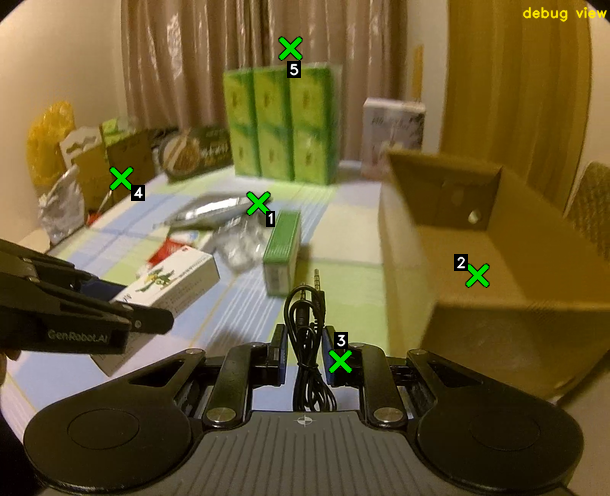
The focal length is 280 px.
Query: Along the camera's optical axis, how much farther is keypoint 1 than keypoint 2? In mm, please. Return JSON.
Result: {"value_mm": 159}
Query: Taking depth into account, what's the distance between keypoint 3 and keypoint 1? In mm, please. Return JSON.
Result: {"value_mm": 453}
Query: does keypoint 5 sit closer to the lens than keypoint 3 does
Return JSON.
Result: {"value": false}
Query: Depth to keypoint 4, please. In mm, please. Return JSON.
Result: {"value_mm": 1097}
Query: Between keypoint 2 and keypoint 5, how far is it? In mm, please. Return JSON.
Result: {"value_mm": 1496}
